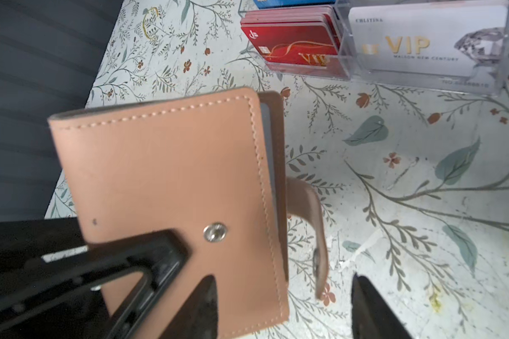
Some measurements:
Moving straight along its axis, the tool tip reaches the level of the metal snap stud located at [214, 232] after 2.1 cm.
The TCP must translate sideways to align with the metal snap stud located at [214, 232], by 2.6 cm to the left.
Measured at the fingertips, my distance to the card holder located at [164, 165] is 5.7 cm.
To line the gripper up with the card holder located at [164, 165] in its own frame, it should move 4.1 cm to the left and 3.3 cm up.
